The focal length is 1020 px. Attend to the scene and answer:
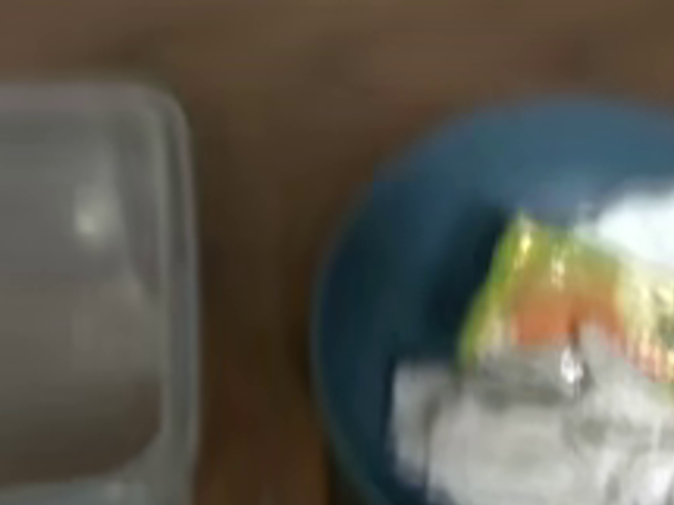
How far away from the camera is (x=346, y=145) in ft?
1.459

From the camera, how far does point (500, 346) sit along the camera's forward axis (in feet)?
1.178

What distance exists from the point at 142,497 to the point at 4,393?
0.429 ft

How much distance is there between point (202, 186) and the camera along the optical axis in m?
0.435

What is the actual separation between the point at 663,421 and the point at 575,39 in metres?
0.210

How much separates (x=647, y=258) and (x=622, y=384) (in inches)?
2.62

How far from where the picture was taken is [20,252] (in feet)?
1.279

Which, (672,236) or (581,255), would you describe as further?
(672,236)

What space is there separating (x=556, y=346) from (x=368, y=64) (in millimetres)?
173

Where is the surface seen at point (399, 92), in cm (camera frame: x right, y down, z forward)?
(2.9, -7.1, 46.0)

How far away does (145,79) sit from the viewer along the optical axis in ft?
1.514

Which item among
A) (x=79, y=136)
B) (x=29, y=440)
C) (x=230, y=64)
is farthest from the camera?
(x=230, y=64)

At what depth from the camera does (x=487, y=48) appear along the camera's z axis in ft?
1.551

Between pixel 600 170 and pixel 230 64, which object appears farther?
pixel 230 64

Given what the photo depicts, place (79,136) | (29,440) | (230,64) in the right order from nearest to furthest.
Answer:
1. (79,136)
2. (29,440)
3. (230,64)

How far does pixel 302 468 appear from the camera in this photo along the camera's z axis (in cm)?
37.5

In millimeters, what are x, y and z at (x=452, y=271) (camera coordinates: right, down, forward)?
(47, 7, 404)

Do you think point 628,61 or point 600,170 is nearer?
point 600,170

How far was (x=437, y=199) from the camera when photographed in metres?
0.391

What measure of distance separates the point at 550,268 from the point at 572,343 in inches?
1.11

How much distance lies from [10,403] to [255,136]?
0.141 meters

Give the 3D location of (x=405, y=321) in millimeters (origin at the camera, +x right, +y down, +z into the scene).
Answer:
(27, 26, 391)

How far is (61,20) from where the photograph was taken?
1.566ft
